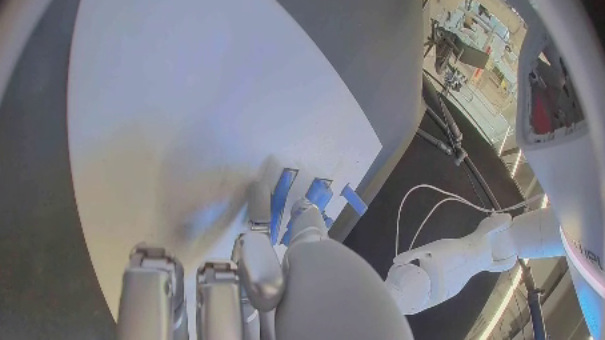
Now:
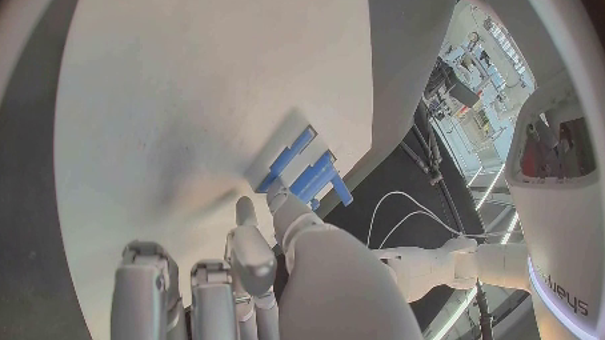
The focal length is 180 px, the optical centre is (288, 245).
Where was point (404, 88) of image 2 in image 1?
[396, 84]
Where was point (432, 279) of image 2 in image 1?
[469, 268]
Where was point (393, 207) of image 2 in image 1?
[418, 202]
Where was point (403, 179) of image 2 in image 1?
[426, 168]
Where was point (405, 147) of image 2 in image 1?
[423, 134]
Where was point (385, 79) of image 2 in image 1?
[368, 87]
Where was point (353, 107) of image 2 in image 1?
[340, 128]
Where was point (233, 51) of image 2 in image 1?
[201, 149]
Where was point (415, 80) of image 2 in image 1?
[406, 71]
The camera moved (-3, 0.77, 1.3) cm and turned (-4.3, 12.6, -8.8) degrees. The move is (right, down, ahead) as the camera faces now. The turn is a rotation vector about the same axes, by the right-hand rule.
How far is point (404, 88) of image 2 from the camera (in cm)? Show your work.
Match in image 1: (396, 84)
Lens distortion: too large to triangulate
Estimated depth ≈ 17.8 cm
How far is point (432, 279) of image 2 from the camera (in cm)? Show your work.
Match in image 1: (469, 268)
Lens distortion: too large to triangulate
Estimated depth ≈ 36.1 cm
